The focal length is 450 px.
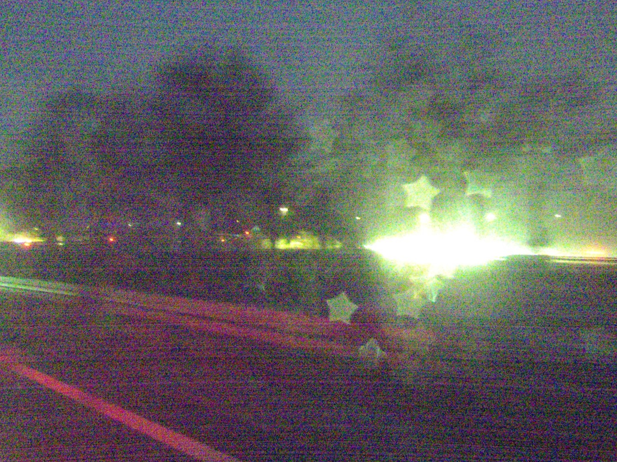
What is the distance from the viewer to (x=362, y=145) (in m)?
32.4

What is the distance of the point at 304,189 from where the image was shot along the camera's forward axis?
23158mm

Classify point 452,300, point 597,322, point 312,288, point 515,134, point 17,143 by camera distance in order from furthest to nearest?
point 515,134
point 17,143
point 312,288
point 452,300
point 597,322

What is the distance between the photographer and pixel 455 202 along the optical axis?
84.4 feet

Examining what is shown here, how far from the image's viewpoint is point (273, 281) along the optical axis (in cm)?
1690

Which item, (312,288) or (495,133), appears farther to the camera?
(495,133)

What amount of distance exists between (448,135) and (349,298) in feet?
58.1

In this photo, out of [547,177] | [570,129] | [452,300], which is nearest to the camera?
[452,300]

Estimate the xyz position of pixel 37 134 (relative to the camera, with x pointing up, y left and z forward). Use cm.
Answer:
(515, 1487, 2396)

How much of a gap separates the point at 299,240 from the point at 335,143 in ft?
95.3

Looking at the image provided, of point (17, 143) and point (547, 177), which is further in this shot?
point (547, 177)

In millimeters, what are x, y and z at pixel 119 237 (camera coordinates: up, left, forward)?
(-854, 26899, 62605)

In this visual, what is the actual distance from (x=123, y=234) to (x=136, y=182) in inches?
2287

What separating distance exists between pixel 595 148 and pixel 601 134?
1518 millimetres

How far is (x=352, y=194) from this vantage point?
30.3 m

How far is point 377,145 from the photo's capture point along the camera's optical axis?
33420mm

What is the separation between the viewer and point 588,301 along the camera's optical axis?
426 inches

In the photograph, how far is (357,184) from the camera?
30.2 m

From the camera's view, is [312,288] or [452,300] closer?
[452,300]

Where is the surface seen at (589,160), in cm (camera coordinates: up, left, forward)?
(496, -2015, 3317)

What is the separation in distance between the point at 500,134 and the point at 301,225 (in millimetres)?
33495

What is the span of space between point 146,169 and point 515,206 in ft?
103

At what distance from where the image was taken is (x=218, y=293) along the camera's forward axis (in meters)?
12.4
